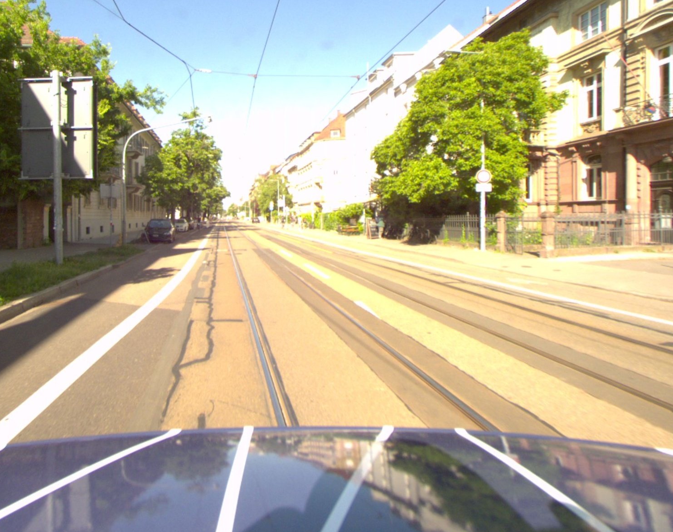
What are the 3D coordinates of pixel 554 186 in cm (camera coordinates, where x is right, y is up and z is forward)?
(1077, 426, 2392)

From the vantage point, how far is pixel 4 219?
15.2 meters

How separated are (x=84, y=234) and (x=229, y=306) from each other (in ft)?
66.4

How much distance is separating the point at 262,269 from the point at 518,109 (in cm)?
1376

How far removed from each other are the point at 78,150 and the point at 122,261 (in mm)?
4496

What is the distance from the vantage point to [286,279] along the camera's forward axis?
37.5 feet

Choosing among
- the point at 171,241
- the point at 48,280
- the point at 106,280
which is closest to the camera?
the point at 48,280

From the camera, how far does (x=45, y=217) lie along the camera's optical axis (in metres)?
17.1

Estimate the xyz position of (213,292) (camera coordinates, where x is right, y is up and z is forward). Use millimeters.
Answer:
(-2777, -581, 8870)

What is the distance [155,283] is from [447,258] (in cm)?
1255

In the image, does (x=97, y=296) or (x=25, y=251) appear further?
(x=25, y=251)

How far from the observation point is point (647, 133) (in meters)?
19.0

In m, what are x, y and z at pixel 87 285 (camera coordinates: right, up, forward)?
(-6.45, -0.55, 9.64)

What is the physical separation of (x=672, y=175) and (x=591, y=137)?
3.56 metres

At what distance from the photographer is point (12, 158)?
12.9 m

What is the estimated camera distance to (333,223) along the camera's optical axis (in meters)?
45.4

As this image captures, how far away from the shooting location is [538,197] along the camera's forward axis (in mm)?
24269

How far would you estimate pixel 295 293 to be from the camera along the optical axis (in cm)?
929

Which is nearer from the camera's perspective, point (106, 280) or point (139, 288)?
point (139, 288)

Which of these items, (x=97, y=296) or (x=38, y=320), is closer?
(x=38, y=320)

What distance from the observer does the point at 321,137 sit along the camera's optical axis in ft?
250

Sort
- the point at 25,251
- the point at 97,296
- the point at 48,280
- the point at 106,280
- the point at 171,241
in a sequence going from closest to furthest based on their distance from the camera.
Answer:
the point at 97,296, the point at 48,280, the point at 106,280, the point at 25,251, the point at 171,241

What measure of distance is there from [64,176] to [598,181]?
26.0 metres
